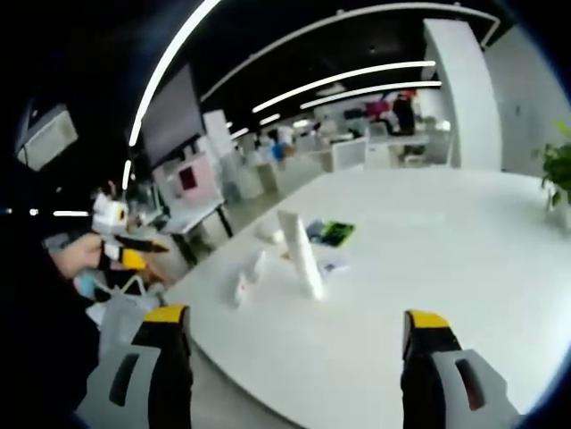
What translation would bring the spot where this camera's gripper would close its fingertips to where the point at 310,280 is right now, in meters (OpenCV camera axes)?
(0.013, 0.048, 0.216)

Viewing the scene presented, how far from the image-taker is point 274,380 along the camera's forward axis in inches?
8.63

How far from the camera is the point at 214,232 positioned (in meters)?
2.135

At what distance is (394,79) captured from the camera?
3.598 metres

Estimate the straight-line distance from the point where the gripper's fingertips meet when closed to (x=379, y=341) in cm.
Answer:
20.2

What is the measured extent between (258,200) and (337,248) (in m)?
3.435

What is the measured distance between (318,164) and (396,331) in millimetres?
2794

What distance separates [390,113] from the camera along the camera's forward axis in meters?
3.552

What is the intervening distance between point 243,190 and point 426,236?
3.767 meters

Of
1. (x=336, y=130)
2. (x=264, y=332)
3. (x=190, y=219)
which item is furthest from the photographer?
(x=336, y=130)

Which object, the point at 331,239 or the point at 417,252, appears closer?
the point at 417,252

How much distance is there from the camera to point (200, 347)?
0.985ft

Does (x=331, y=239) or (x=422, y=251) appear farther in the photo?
(x=331, y=239)

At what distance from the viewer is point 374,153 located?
2134 mm

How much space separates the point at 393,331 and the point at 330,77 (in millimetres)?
5356

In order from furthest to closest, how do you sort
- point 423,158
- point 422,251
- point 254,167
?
point 254,167 > point 423,158 > point 422,251

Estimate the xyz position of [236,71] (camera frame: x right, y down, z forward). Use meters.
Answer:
(-1.096, -2.785, 2.497)

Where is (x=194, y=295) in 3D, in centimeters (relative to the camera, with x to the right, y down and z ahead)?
(-29.9, 20.6, 46.6)

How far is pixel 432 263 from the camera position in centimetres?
32.9

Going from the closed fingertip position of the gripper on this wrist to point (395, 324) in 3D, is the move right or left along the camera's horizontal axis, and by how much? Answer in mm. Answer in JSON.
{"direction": "right", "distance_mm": 150}

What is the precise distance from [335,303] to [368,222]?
0.309m

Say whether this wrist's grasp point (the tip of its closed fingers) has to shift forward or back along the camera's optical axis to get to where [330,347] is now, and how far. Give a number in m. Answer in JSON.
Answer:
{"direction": "forward", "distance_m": 0.127}

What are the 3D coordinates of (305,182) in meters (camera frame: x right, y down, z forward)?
(0.142, -0.677, 3.026)

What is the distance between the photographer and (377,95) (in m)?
3.885

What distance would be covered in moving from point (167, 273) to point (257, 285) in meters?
1.567

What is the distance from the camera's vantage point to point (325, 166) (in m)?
2.811

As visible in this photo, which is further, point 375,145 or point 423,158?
point 375,145
